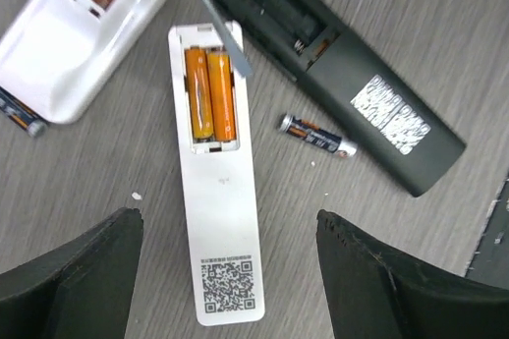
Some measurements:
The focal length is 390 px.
[request] Along the camera's left-right direction, which way would the white casing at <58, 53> have to move to get farther from the orange battery at <220, 80>: right or left?
A. left B. right
[reply] A
[request] A pointer held at the white casing should indicate the orange battery at <220, 80>. Which way in the image does it aim horizontally, left or right?
A. right B. left
[reply] A
